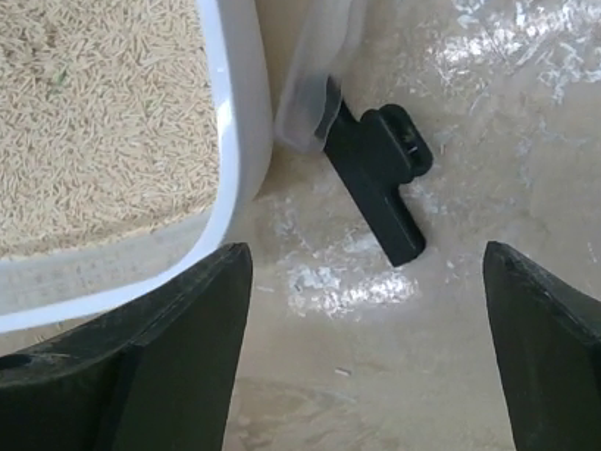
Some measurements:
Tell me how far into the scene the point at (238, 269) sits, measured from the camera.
14.3 cm
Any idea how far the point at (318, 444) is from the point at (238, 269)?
21.5 cm
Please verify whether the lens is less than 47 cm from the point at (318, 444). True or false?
True
